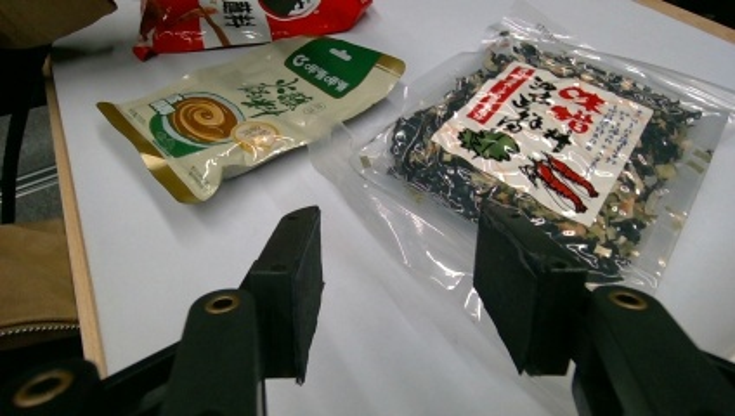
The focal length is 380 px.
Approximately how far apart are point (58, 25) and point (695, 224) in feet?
1.48

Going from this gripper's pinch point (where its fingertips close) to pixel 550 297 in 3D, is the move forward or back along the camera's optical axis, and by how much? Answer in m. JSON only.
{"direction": "back", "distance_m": 0.042}

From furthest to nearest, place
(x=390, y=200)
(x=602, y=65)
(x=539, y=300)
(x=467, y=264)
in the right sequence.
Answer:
1. (x=602, y=65)
2. (x=390, y=200)
3. (x=467, y=264)
4. (x=539, y=300)

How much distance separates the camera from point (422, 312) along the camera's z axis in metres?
0.18

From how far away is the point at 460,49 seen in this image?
1.047ft

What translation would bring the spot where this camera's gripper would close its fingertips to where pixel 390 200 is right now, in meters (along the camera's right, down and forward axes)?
(0.005, -0.011, 0.100)

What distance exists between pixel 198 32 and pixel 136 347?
267 millimetres

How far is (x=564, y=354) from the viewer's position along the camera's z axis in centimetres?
7.4

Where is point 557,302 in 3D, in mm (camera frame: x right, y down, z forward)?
(36, 18, 71)

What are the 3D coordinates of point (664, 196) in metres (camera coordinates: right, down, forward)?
(0.164, -0.006, 0.206)

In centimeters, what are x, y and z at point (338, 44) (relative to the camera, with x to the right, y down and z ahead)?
(-2.3, -13.4, 30.8)

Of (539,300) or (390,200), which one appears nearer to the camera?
(539,300)

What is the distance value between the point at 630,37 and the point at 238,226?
364 millimetres

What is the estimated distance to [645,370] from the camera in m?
0.05

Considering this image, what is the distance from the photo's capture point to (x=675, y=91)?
26.1cm

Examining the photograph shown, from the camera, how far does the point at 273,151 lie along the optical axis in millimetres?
237

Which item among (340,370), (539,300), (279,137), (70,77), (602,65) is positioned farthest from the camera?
(70,77)

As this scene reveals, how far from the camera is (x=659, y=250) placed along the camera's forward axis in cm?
18.8

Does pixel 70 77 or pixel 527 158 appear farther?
pixel 70 77

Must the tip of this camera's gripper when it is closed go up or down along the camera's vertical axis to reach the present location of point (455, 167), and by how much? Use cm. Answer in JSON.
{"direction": "up", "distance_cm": 3.0}

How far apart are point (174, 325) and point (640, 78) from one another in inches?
13.26

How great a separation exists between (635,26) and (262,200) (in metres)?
0.37

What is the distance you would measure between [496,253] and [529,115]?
0.18 m

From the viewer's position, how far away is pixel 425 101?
0.834ft

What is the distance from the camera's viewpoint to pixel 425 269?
0.637ft

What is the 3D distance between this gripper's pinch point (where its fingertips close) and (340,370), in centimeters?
8.6

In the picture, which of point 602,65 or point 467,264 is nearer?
point 467,264
